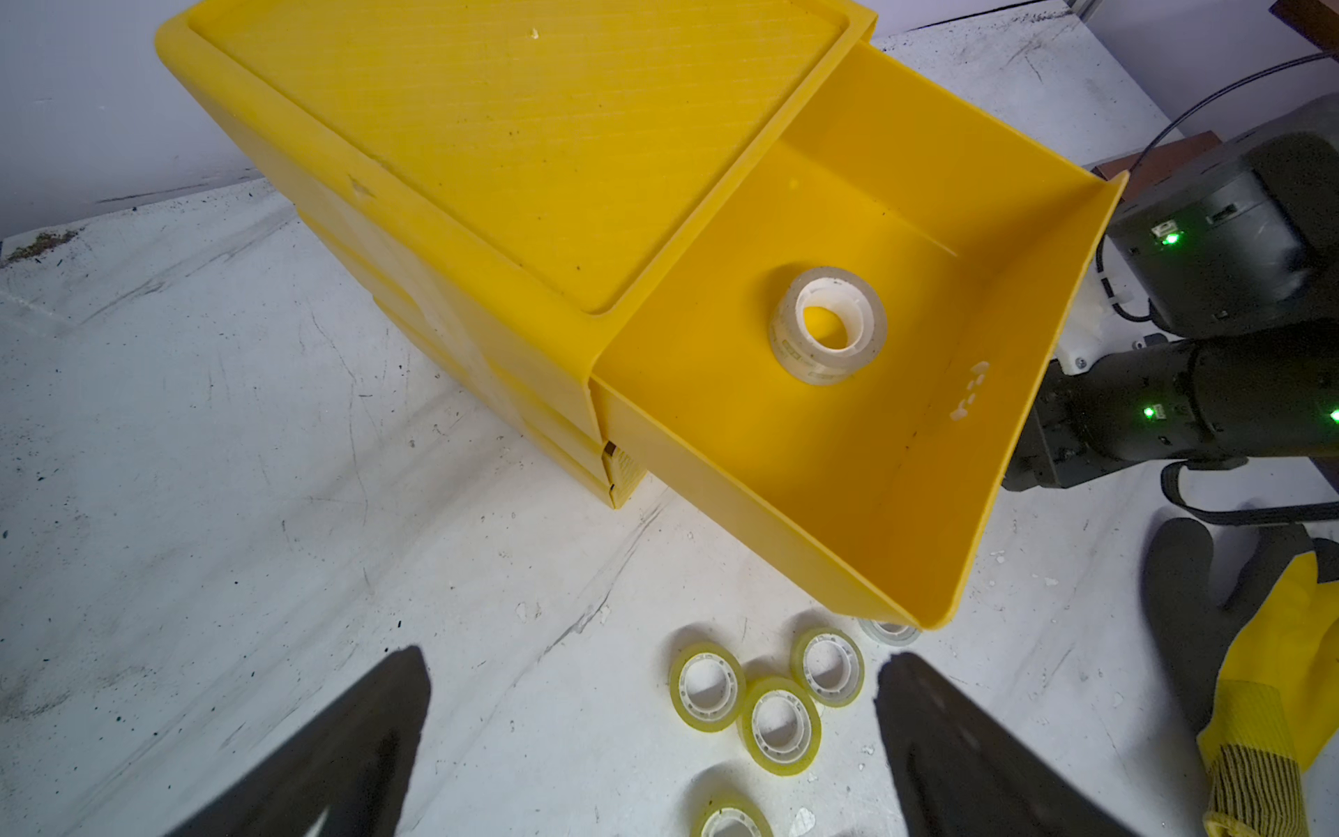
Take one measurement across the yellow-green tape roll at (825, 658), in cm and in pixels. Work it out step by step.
Actual size ≈ 4.0 cm
Opposite edges: (807, 688), (852, 641)
Size in pixels = sqrt((852 - 807)^2 + (688 - 641)^2) = 65 px
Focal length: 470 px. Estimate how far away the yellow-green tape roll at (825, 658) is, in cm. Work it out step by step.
Distance from the camera = focal length * actual size / size in pixels = 470 * 4.0 / 65 = 28.9 cm
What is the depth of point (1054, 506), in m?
0.354
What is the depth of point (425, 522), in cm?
33.3
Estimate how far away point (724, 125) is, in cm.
16.7
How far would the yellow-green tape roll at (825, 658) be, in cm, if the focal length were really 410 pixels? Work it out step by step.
Distance from the camera = focal length * actual size / size in pixels = 410 * 4.0 / 65 = 25.2 cm
